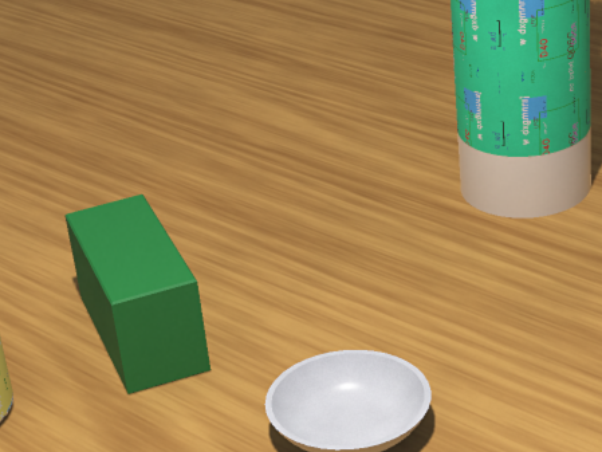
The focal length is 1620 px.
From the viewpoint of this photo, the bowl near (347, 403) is 796 mm away.
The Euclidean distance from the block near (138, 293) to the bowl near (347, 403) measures 117 mm.
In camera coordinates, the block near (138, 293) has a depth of 802 mm.
